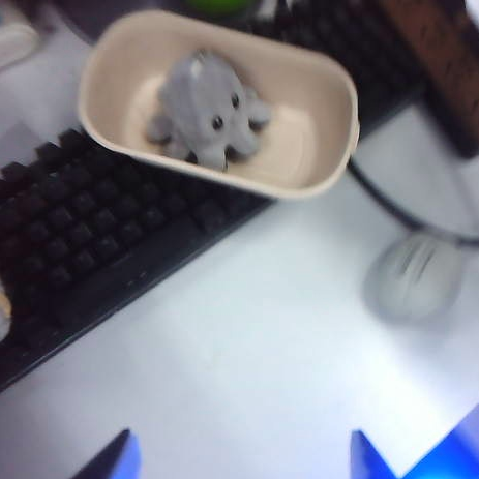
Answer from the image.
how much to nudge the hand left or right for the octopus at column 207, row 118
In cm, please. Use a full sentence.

The left/right gap between the gripper fingers and the octopus at column 207, row 118 measures 4.8 cm to the left.

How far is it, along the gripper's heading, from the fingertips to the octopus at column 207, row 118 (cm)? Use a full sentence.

The forward distance from the fingertips along the gripper's axis to the octopus at column 207, row 118 is 25.5 cm.

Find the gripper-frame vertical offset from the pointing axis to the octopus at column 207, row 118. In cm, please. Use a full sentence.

From the hand camera's perspective, the octopus at column 207, row 118 is offset from the gripper centerline by 0.3 cm up.

